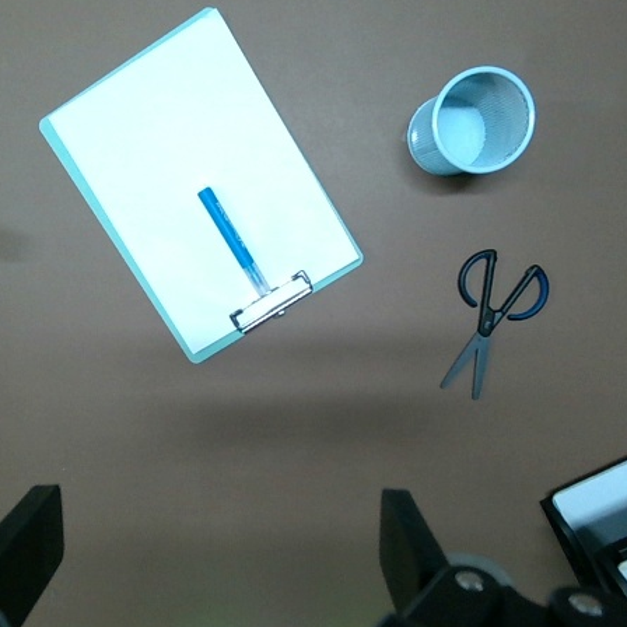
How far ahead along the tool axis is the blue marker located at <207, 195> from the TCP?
approx. 42.4 centimetres
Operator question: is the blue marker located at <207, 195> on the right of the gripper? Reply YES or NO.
NO
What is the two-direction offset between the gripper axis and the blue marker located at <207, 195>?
4.2 centimetres to the left and 12.8 centimetres up
